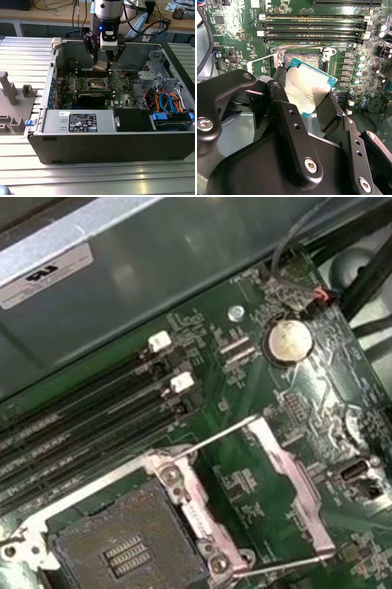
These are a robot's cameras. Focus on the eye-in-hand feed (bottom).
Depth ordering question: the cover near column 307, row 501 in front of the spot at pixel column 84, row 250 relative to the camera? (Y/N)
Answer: N
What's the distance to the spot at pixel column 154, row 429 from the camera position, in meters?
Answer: About 0.270 m.
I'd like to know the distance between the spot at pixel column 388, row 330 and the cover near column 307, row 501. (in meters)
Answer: Around 0.105 m, point to point.
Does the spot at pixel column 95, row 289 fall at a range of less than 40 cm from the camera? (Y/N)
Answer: Y
